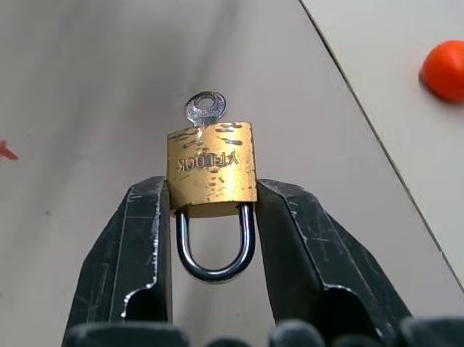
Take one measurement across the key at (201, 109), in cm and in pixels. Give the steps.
Real size ≈ 1.2 cm
Opposite edges: (185, 109), (225, 109)
Apparent size = 225 − 185 = 40 px
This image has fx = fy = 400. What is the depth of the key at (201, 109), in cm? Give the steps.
Distance from the camera = focal length × real size ÷ apparent size = 400 × 1.2 ÷ 40 = 12.0 cm
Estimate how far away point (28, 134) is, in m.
0.195
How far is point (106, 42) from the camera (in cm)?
23.0
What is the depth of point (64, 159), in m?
0.192
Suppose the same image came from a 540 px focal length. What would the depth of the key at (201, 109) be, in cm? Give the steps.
Distance from the camera = focal length × real size ÷ apparent size = 540 × 1.2 ÷ 40 = 16.2 cm
